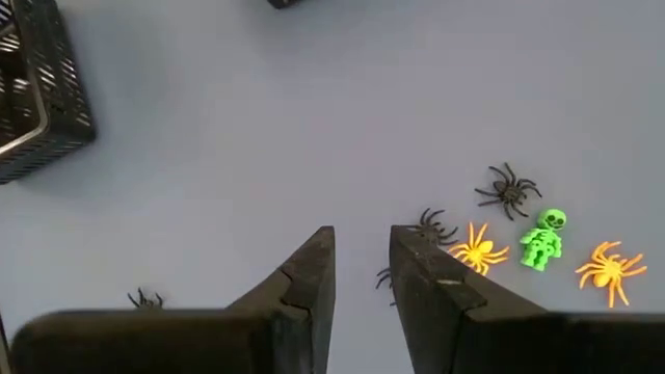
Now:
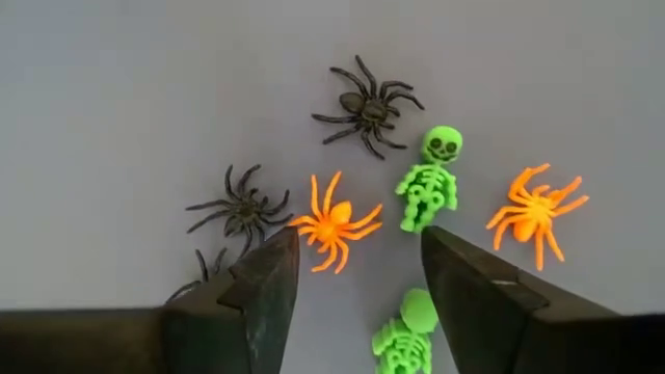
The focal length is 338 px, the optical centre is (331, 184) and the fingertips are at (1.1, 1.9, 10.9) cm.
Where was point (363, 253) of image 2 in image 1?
[496, 272]
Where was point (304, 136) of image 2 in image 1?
[468, 200]
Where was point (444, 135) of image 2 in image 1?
[557, 214]
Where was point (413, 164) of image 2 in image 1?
[531, 226]
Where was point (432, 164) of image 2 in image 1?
[547, 229]
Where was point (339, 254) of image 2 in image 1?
[481, 270]
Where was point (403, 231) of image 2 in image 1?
[523, 264]
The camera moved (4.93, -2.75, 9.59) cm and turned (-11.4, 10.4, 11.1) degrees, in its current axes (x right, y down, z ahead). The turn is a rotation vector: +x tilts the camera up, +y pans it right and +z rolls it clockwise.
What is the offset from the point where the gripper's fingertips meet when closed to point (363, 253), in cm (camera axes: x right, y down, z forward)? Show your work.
Same point in image 1: (496, 272)
Lens distortion: small
Without the rotation = (496, 272) rotated by (11.4, -10.4, -11.1) degrees = (429, 175)
Disparity in y = 175 - 253 = -78 px
Pixels from centre = 175 - 184 = -9 px
Depth = (focal length · move down - pixels from centre · move ahead) / disparity = (338 · (-2.75) - (-9) · 9.59) / (-78) = (-929.5 - (-86.31)) / (-78) = -843.19 / (-78) = 10.8 cm
Right of the camera = (x - centre x) · depth / focal length = (363 - 331) · 10.8 / 338 = 1.0 cm
Down from the camera = (y - centre y) · depth / focal length = (253 - 184) · 10.8 / 338 = 2.2 cm
Offset = (right, down, depth) - fingertips = (1.0, 2.2, 10.8) - (1.1, 1.9, 10.9) = (-0.1, 0.3, -0.1) cm
Between the fingers? yes
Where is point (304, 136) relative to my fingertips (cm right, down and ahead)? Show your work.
Same point in image 1: (468, 200)
Lens distortion: small
Without the rotation = (468, 200) rotated by (11.4, -10.4, -11.1) degrees = (397, 113)
Disparity in x = 397 - 304 = 93 px
Pixels from centre = 397 - 331 = 66 px
Depth = (focal length · move right - pixels from centre · move ahead) / disparity = (338 · 4.93 - 66 · 9.59) / 93 = (1666.34 - 632.94) / 93 = 1033.4 / 93 = 11.1 cm
Right of the camera = (x - centre x) · depth / focal length = (304 - 331) · 11.1 / 338 = -0.9 cm
Down from the camera = (y - centre y) · depth / focal length = (136 - 184) · 11.1 / 338 = -1.6 cm
Offset = (right, down, depth) - fingertips = (-0.9, -1.6, 11.1) - (1.1, 1.9, 10.9) = (-2.0, -3.5, 0.2) cm
Between the fingers? no
